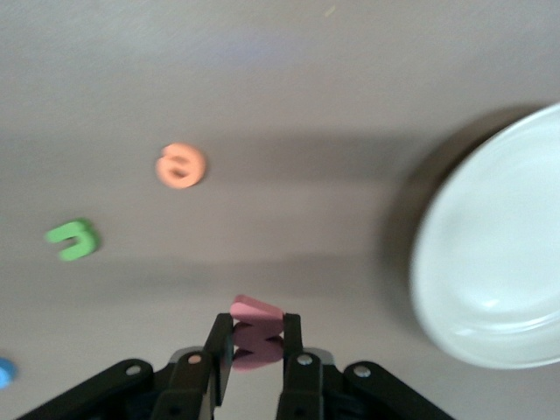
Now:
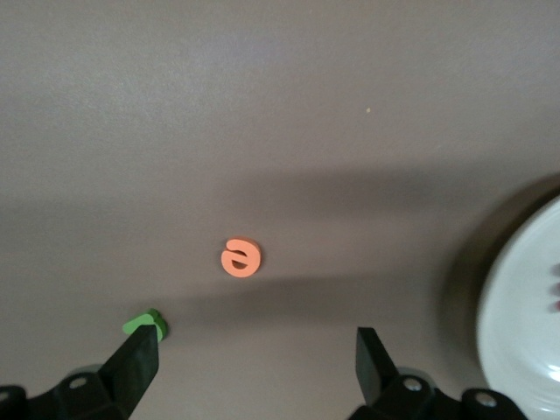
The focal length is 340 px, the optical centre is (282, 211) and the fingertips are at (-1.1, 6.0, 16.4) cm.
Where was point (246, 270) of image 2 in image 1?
[184, 181]
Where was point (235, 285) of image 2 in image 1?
[172, 196]
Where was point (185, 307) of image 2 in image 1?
[117, 217]
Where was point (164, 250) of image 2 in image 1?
[93, 151]
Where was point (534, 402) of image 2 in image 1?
[454, 329]
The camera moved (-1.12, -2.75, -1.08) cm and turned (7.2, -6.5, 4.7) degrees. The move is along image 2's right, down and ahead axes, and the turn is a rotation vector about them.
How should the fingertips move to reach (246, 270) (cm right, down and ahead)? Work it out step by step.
In image 1: (184, 181)
Lens distortion: small
Corrected for the turn = (184, 181) rotated by (-7.2, 6.5, -4.7) degrees = (224, 230)
Shift in y = 230 - 270 = -40 px
Pixels from centre = 230 - 211 = 19 px
Depth = (focal length * move down - pixels from centre * move ahead) / shift = (340 * (-2.75) - 19 * (-1.08)) / (-40) = (-935 - (-20.52)) / (-40) = -914.48 / (-40) = 22.9 cm
Right of the camera = (x - centre x) * depth / focal length = (246 - 282) * 22.9 / 340 = -2.4 cm
Down from the camera = (y - centre y) * depth / focal length = (270 - 211) * 22.9 / 340 = 4.0 cm
Offset = (right, down, depth) - fingertips = (-2.4, 4.0, 22.9) - (-1.1, 6.0, 16.4) = (-1.3, -2.0, 6.5) cm
Would the fingertips close on that exact spot? no
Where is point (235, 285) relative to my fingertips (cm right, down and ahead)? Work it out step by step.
In image 1: (172, 196)
Lens distortion: small
Corrected for the turn = (172, 196) rotated by (-7.2, 6.5, -4.7) degrees = (214, 246)
Shift in y = 246 - 285 = -39 px
Pixels from centre = 246 - 211 = 35 px
Depth = (focal length * move down - pixels from centre * move ahead) / shift = (340 * (-2.75) - 35 * (-1.08)) / (-39) = (-935 - (-37.8)) / (-39) = -897.2 / (-39) = 23.0 cm
Right of the camera = (x - centre x) * depth / focal length = (235 - 282) * 23.0 / 340 = -3.2 cm
Down from the camera = (y - centre y) * depth / focal length = (285 - 211) * 23.0 / 340 = 5.0 cm
Offset = (right, down, depth) - fingertips = (-3.2, 5.0, 23.0) - (-1.1, 6.0, 16.4) = (-2.1, -1.0, 6.6) cm
Would the fingertips close on that exact spot? no
